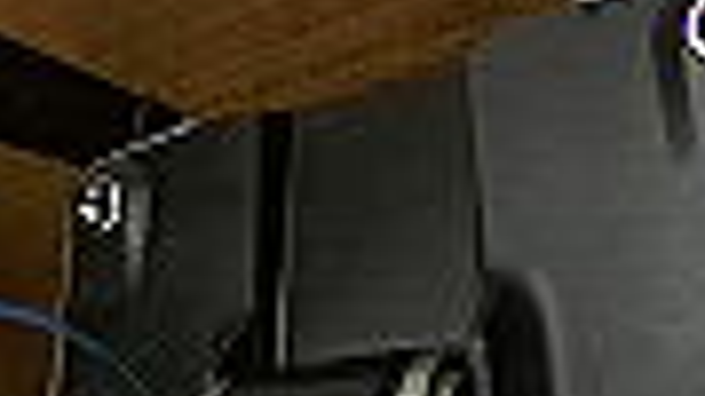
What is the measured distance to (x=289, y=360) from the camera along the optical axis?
56.2 cm

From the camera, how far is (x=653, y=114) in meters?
0.442

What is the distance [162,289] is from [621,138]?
1.291 feet

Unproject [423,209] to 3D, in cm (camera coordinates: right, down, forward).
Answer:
(5.5, 0.9, 54.7)

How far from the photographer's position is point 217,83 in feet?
3.122

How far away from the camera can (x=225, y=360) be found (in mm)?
555

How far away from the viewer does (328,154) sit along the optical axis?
2.045 feet

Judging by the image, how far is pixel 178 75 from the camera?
0.993 m

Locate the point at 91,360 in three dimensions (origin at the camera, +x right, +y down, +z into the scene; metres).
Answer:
(-0.233, 0.146, 0.643)

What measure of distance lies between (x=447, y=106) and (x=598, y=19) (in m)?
0.138

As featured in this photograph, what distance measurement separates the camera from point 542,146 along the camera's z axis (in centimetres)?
47.0

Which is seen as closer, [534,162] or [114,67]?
[534,162]

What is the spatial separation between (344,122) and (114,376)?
29.8 cm

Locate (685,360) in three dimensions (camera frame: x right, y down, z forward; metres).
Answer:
(0.190, 0.093, 0.391)

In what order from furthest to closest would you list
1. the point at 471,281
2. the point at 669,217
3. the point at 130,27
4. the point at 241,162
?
the point at 130,27 > the point at 241,162 > the point at 471,281 > the point at 669,217

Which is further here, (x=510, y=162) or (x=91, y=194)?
(x=91, y=194)

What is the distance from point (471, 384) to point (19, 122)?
63.1 centimetres

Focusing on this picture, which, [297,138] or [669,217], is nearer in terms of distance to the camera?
[669,217]

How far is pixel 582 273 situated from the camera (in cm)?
43.1

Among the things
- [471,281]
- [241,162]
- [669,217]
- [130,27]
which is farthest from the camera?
[130,27]

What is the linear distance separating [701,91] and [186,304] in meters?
0.419

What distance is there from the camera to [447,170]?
0.548 meters

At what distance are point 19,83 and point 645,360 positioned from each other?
0.698m
